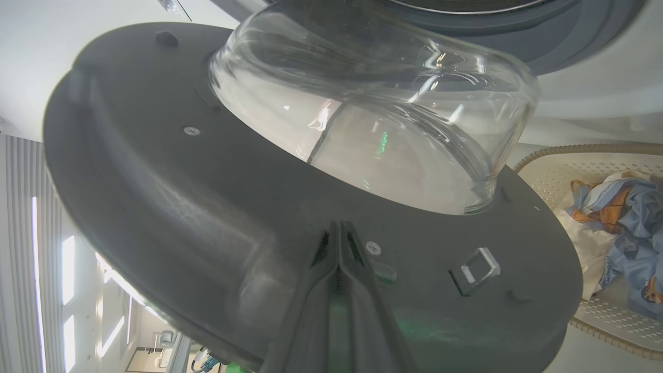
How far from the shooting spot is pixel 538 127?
14.90 inches

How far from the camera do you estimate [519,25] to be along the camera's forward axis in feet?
0.928

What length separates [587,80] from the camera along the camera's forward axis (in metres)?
0.228

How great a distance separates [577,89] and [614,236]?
0.240 m

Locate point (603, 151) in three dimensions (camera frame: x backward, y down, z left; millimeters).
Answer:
(-321, -48, -359)

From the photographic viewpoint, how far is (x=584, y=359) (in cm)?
37.0

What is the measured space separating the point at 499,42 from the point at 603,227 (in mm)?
311

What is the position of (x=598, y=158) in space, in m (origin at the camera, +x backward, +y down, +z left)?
(-0.335, -0.040, -0.366)

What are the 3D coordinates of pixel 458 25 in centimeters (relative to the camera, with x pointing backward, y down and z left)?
(-32.0, -20.7, -16.3)

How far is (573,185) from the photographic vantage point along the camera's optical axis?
1.288 ft

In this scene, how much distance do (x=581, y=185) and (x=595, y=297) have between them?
16.6 centimetres

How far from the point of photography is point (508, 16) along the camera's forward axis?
29.5cm

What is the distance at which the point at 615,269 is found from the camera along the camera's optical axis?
13.25 inches

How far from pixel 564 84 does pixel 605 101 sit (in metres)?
0.043

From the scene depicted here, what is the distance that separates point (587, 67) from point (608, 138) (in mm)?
148

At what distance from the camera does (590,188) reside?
38.6 cm

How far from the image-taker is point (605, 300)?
1.103 feet
